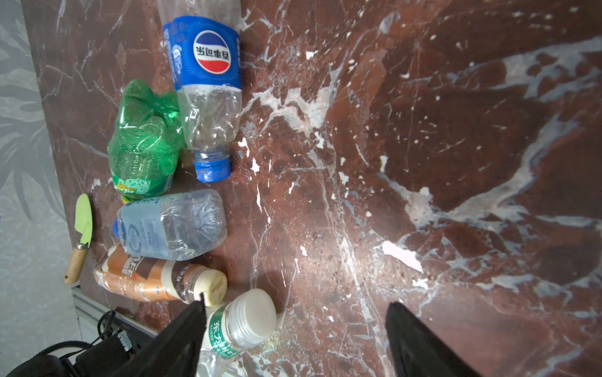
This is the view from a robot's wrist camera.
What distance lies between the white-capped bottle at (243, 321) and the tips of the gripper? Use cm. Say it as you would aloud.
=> ten centimetres
